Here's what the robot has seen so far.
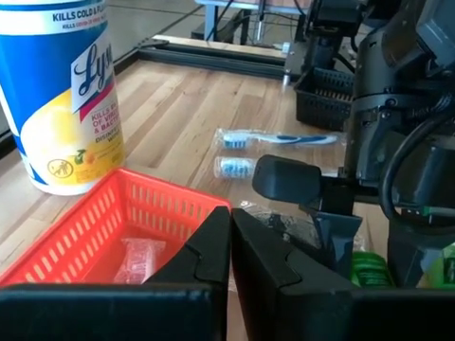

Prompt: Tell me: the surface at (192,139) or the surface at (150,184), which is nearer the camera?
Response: surface at (150,184)

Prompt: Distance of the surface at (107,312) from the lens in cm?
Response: 3.3

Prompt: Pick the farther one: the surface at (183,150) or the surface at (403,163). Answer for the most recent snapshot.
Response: surface at (183,150)

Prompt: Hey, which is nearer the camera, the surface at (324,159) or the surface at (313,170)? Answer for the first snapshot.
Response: surface at (313,170)

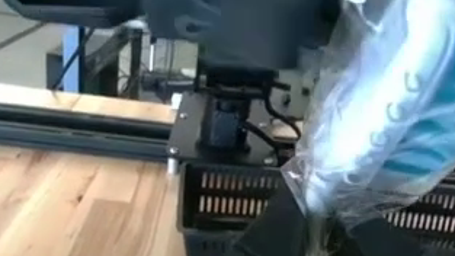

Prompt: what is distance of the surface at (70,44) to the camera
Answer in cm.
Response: 155.5

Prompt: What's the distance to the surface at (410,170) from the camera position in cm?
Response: 8.2

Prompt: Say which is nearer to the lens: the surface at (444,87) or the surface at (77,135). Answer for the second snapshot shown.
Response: surface at (444,87)

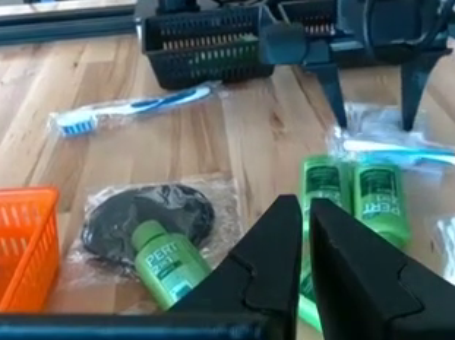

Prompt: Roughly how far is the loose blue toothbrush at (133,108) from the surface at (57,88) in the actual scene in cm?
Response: 12.6

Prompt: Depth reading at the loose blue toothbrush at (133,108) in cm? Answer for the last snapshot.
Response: 49.9

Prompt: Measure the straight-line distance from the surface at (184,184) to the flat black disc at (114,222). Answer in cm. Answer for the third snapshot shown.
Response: 6.3

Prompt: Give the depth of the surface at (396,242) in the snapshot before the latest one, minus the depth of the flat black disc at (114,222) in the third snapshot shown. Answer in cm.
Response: -28.3

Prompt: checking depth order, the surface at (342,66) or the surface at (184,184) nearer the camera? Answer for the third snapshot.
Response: surface at (184,184)

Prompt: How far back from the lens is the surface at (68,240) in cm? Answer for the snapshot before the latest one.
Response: 40.6

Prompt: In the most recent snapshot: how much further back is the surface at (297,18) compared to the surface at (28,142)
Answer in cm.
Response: 13.8

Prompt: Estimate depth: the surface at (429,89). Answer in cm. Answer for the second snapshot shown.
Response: 7.2

